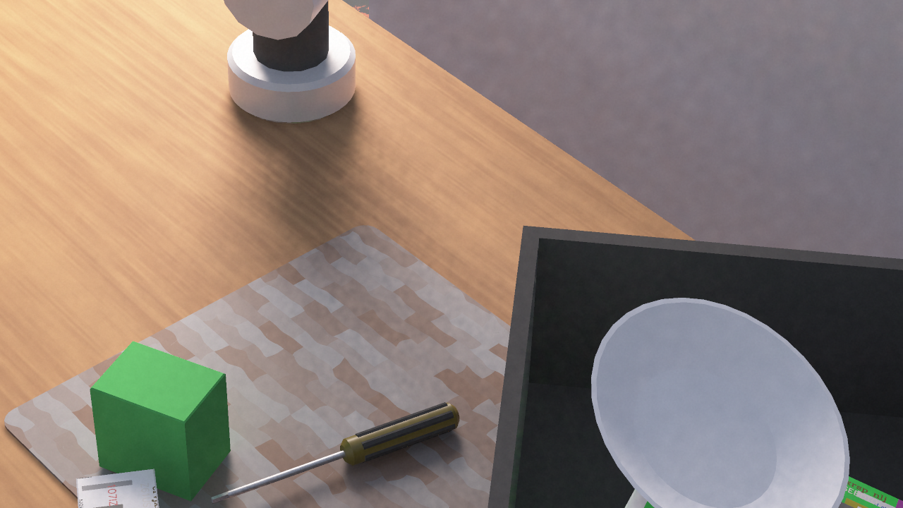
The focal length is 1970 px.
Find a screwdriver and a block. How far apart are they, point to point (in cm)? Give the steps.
Screwdriver: at (372, 443), depth ≈ 116.8 cm
Block: at (161, 418), depth ≈ 111.4 cm
Offset in the image plane ≈ 11.9 cm
Depth offset = 116.8 − 111.4 = 5.4 cm
Straight-line distance = √(offset in the image plane² + depth offset²) = √(11.9² + 5.4²) = 13.1 cm
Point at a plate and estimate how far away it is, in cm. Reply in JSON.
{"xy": [716, 411], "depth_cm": 106.6}
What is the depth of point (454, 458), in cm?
118.2
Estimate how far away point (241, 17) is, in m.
1.401
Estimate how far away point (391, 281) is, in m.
1.307
